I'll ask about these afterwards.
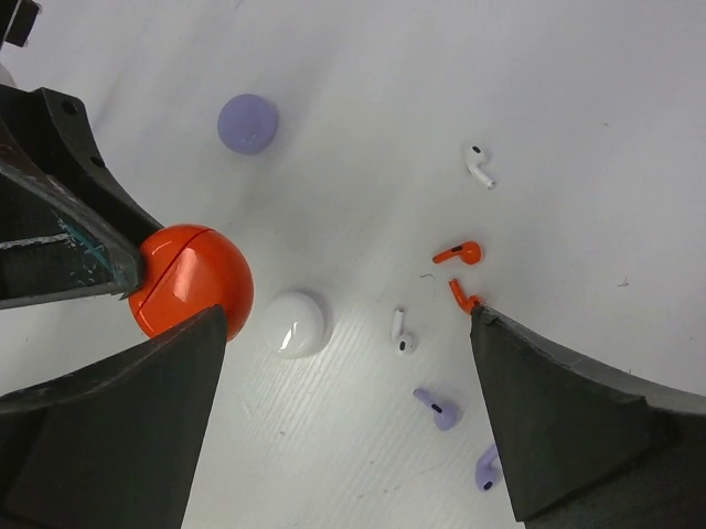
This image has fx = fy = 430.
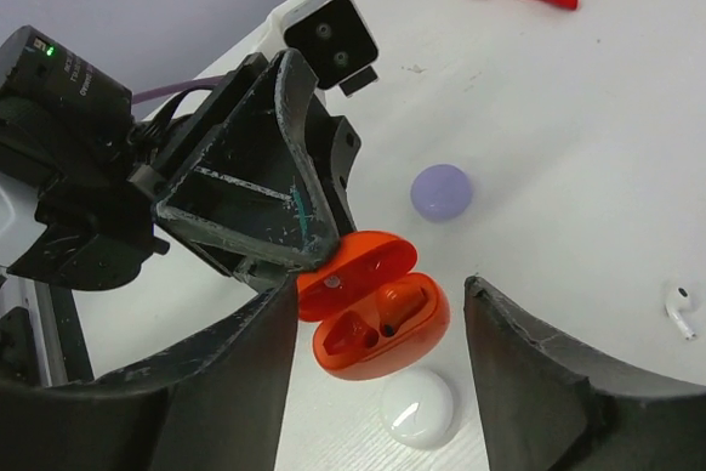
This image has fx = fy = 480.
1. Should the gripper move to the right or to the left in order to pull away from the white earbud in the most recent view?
left
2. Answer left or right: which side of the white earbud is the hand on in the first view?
left
